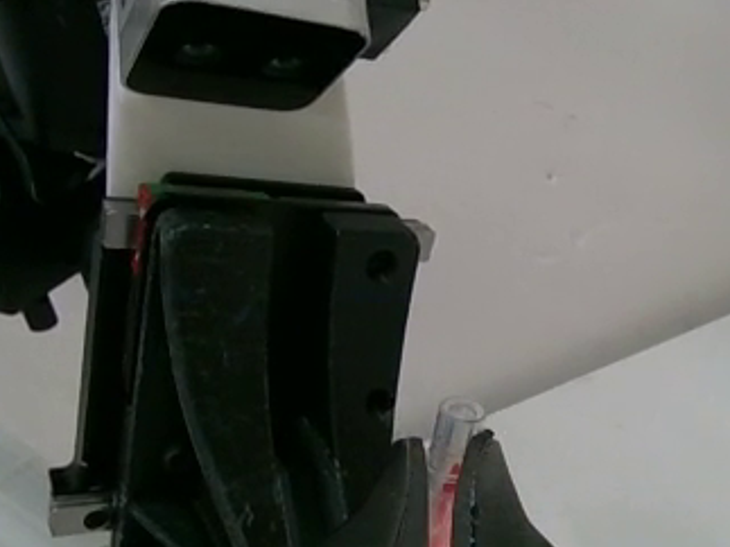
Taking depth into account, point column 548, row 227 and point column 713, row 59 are 19.3cm apart.
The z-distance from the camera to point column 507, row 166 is 72.8cm.
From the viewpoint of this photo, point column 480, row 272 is 75.4cm away.
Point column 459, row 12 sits 68.7cm from the camera.
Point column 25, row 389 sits 73.9cm from the camera.
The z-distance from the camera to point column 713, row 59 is 72.2cm.
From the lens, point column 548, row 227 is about 74.9cm away.
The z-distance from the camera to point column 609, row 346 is 79.2cm.
